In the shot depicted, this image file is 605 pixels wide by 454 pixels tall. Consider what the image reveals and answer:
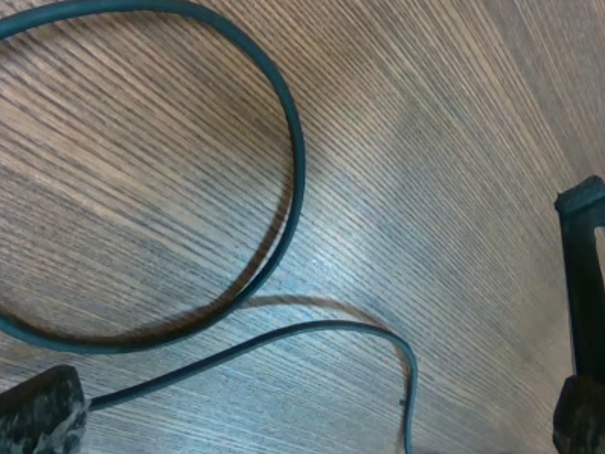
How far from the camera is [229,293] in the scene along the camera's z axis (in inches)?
7.59

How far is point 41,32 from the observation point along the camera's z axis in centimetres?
13.3

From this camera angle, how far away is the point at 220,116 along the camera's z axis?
0.17 metres

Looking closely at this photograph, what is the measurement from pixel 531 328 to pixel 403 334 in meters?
0.12

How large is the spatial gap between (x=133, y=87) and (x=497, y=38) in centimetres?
15.8

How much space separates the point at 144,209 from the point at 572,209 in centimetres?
14.3

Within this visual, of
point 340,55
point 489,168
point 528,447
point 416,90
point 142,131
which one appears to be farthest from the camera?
point 528,447

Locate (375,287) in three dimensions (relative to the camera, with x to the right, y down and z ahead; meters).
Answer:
(0.035, 0.028, 0.232)

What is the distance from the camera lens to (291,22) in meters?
0.17

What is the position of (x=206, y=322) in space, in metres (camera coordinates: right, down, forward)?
(-0.036, 0.036, 0.190)

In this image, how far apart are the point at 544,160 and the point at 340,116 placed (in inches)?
5.49

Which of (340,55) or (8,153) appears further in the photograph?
(340,55)

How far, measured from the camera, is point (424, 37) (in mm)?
195

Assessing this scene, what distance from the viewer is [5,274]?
151 millimetres

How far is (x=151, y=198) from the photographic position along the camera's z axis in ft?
0.54

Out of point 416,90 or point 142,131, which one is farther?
point 416,90

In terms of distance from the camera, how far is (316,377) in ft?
0.77

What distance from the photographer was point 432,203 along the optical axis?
0.758 ft

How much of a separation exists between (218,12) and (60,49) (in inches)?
1.85

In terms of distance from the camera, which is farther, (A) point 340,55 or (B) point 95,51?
(A) point 340,55

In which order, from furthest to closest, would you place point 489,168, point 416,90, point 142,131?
point 489,168 → point 416,90 → point 142,131

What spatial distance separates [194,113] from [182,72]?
0.01m

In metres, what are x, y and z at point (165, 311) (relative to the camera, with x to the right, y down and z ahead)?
(-0.049, 0.031, 0.182)
